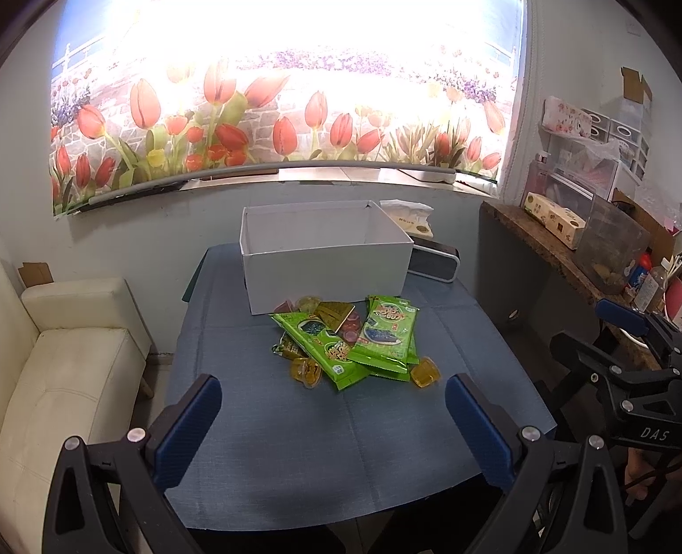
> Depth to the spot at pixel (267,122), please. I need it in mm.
Looks like 565 mm.
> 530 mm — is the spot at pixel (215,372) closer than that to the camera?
yes
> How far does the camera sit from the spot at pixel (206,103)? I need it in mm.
Looks like 485 mm.
